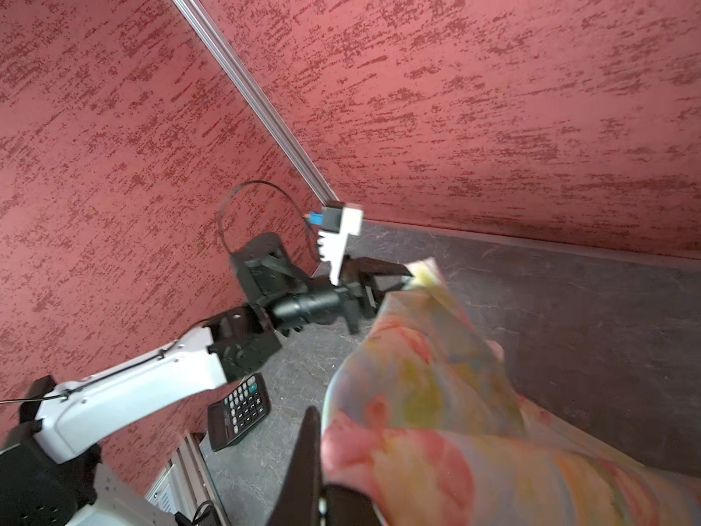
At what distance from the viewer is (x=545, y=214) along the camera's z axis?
0.55 metres

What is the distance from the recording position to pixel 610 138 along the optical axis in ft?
1.31

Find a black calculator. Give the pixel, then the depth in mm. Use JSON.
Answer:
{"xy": [238, 410], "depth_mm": 682}

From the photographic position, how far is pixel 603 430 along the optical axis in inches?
15.91

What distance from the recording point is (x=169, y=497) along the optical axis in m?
0.66

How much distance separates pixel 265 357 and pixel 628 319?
501 mm

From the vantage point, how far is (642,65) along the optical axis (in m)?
0.33

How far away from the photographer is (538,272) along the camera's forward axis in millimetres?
555

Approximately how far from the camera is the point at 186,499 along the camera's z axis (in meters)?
0.64

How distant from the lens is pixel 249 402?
0.69m

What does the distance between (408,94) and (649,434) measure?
519mm

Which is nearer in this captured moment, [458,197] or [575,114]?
[575,114]

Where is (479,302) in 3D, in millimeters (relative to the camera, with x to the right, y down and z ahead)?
(232, 66, 575)

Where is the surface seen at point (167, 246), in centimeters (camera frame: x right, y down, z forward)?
(-42.7, -3.7, 63.8)

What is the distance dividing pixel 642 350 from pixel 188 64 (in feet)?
2.99

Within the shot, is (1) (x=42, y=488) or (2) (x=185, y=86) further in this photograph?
(2) (x=185, y=86)

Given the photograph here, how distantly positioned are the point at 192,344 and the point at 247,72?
24.06 inches
